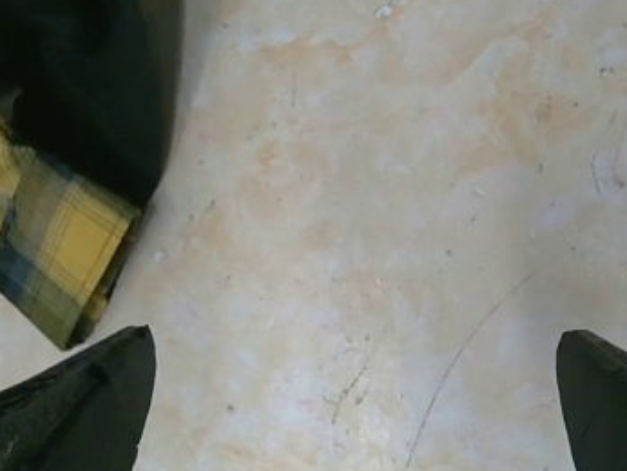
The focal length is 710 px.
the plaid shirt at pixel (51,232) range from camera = 358 mm
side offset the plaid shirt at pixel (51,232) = Left 159 mm
